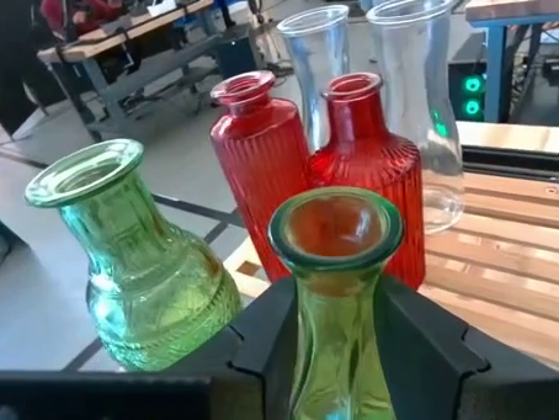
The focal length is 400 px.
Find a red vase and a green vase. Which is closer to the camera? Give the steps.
Red vase: at (368, 159), depth ~ 19.5 cm
Green vase: at (163, 301), depth ~ 17.1 cm
Compare the depths: 17.1 < 19.5
Closer to the camera: green vase
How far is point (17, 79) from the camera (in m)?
4.004
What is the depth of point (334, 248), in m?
0.115
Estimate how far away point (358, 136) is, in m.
0.192
